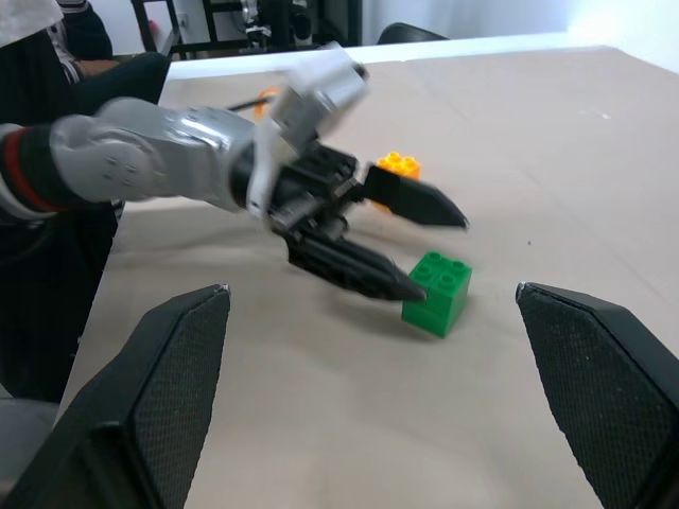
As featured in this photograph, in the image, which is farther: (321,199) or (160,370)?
(321,199)

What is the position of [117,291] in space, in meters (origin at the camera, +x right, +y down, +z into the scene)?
(-0.157, 0.027, 0.301)

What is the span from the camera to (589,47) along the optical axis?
0.752 metres

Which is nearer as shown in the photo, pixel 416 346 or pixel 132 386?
pixel 132 386

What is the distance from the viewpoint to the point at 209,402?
0.277 ft

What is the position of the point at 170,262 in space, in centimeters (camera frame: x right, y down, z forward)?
(-12.6, 0.7, 32.0)

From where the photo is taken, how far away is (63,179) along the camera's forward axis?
0.270 meters

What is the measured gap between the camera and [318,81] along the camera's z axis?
204 millimetres

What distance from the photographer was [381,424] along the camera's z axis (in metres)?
0.214

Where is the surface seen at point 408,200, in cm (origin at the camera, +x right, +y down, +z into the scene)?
(5.2, -3.7, 29.4)

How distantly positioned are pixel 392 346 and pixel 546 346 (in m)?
0.166

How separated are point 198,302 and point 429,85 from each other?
2.017 ft

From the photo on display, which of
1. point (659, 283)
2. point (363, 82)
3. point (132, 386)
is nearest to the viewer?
point (132, 386)

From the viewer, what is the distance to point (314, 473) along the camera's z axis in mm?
197

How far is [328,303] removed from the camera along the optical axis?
0.278m

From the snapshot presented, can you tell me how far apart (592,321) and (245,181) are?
0.214m

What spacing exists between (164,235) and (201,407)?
292 millimetres

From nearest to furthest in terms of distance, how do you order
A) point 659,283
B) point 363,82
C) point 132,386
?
point 132,386 < point 363,82 < point 659,283

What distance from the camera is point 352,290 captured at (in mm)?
241

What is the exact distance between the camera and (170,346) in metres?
0.069

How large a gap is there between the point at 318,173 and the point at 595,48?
2.479 ft

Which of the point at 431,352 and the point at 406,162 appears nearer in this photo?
the point at 431,352

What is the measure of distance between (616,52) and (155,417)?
94.1 centimetres
